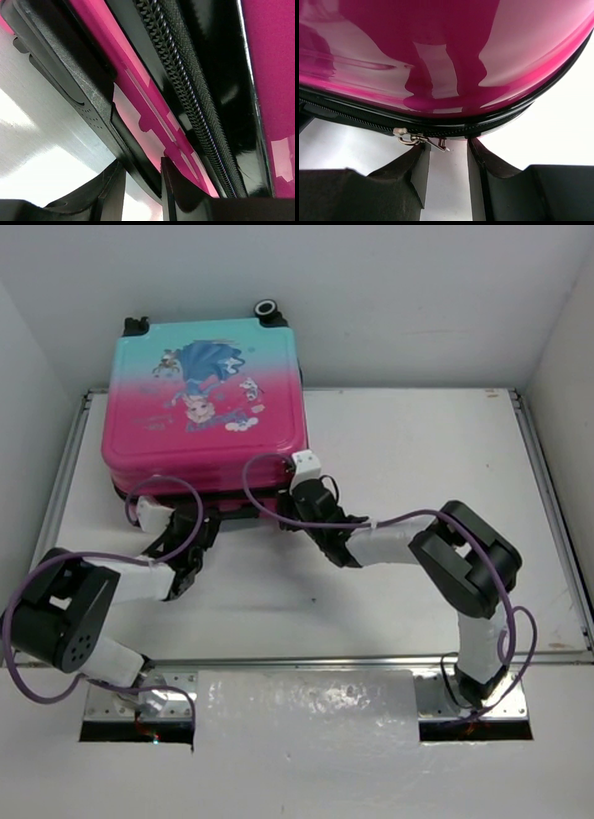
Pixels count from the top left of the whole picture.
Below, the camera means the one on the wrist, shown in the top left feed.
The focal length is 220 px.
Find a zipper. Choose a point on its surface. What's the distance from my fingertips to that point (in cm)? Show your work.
Where the fingertips would meet: at (142, 162), depth ≈ 14.9 cm
Zipper: at (194, 101), depth ≈ 9.7 cm
Ahead = object depth - fingertip depth = 9.7 - 14.9 = -5.2 cm
Right of the fingertips ≈ 2.5 cm
Down from the fingertips ≈ -3.3 cm
Total distance = sqrt(ahead^2 + right^2 + down^2) = sqrt((-5.2)^2 + 2.5^2 + (-3.3)^2) = 6.6 cm
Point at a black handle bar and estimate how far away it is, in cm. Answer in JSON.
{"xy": [65, 67], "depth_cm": 8.2}
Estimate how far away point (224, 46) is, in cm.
7.8
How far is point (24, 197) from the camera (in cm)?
14.2
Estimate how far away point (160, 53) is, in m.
0.084
